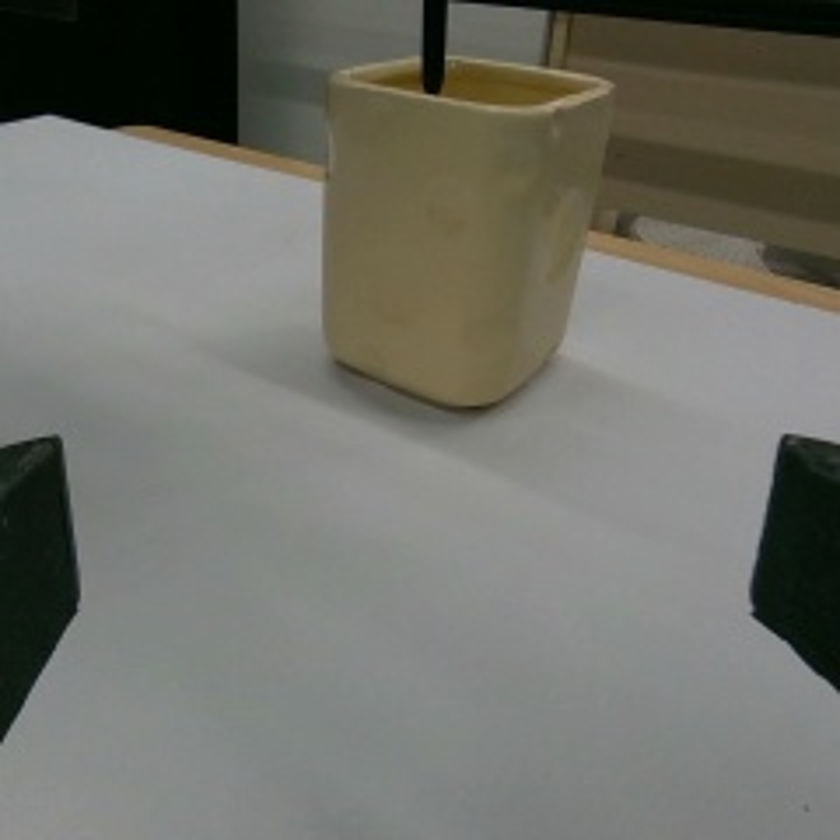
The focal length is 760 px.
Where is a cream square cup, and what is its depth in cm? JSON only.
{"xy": [463, 222], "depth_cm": 23.8}
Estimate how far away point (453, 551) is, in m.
0.221
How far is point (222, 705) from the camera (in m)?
0.176
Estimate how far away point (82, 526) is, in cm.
22.6
